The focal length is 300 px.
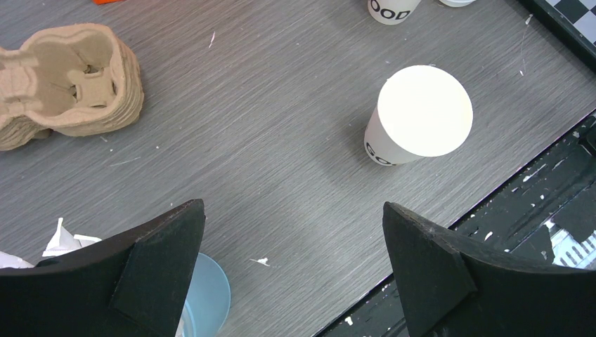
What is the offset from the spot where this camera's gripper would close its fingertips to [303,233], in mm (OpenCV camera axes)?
(9, 57, 210)

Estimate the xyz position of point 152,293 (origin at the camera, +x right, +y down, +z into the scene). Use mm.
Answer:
(-46, 39, 97)

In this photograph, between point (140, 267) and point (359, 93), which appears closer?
point (140, 267)

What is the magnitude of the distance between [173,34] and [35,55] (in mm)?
153

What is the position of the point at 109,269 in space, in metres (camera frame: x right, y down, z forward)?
(-0.047, 0.025, 0.075)

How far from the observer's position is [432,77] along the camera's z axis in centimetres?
28.2

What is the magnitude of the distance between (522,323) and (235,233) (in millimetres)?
322

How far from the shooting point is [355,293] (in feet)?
1.143

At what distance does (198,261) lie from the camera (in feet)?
1.138

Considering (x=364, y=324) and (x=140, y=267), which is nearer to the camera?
(x=140, y=267)

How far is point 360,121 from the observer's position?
0.388 metres

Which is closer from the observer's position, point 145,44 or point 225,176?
point 225,176

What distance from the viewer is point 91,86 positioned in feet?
1.123

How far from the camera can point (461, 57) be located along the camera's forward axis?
412 mm

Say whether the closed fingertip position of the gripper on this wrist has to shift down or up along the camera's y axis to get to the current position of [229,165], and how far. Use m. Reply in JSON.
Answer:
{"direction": "up", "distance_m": 0.024}

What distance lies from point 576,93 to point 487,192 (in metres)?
0.196

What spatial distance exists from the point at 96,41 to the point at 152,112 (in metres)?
0.095

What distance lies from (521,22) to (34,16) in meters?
0.665

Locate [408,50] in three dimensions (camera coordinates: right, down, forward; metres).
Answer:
(0.151, -0.163, 0.410)

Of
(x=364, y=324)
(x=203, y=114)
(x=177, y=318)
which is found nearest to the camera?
(x=177, y=318)

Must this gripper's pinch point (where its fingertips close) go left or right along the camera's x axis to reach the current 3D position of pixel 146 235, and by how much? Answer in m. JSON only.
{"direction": "left", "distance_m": 0.046}

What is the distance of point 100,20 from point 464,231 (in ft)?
1.783

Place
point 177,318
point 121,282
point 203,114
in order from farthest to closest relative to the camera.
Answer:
point 203,114 > point 177,318 > point 121,282

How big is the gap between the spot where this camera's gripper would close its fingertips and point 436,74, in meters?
0.216

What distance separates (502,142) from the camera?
390 mm

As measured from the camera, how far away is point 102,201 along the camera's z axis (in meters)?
0.357

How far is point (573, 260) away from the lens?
362 mm
